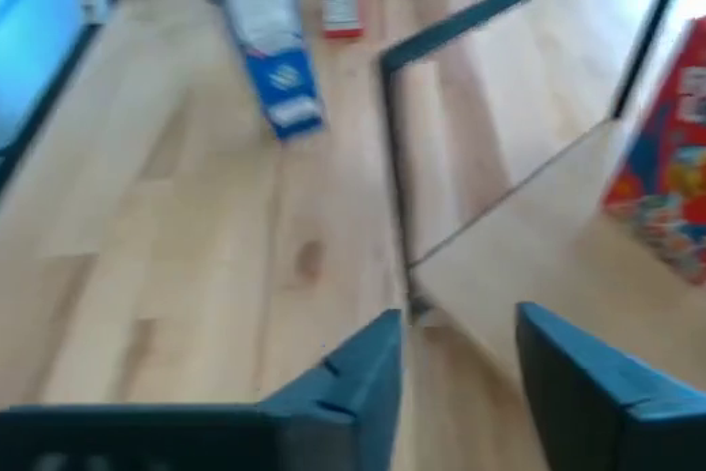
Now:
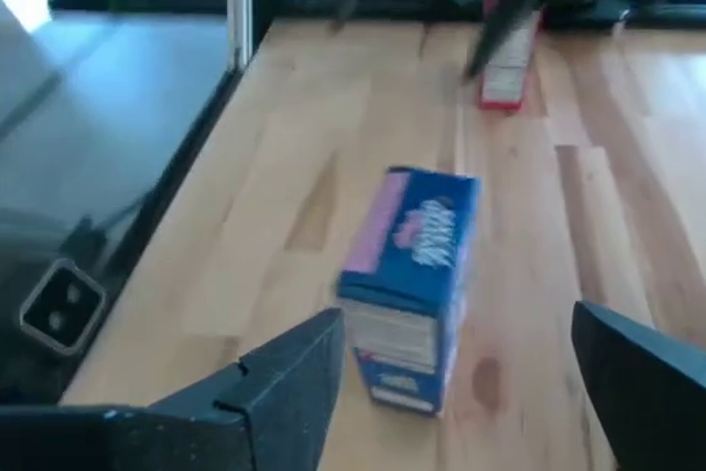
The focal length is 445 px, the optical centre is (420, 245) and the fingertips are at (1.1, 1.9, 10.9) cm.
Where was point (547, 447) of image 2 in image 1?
[354, 301]
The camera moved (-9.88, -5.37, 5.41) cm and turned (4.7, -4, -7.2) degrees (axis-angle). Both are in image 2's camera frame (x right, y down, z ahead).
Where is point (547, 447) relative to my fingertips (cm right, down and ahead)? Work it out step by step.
Match in image 1: (354, 301)
Lens distortion: small
Without the rotation = (354, 301) rotated by (-4.7, 4, 7.2) degrees = (376, 331)
Parallax in x = 376 − 547 = -171 px
Pixels from centre = 376 − 420 = -44 px
Depth = (focal length × move right − pixels from centre × move ahead) ÷ parallax = (445 × (-9.88) − (-44) × 5.41) ÷ (-171) = (-4396.6 − (-238.04)) ÷ (-171) = -4158.56 ÷ (-171) = 24.3 cm
Right of the camera = (x − centre x) × depth ÷ focal length = (547 − 420) × 24.3 ÷ 445 = 6.9 cm
Down from the camera = (y − centre y) × depth ÷ focal length = (447 − 245) × 24.3 ÷ 445 = 11.0 cm
Offset = (right, down, depth) − fingertips = (6.9, 11.0, 24.3) − (1.1, 1.9, 10.9) = (5.8, 9.1, 13.4) cm
Would closing now pinch that exact spot? no
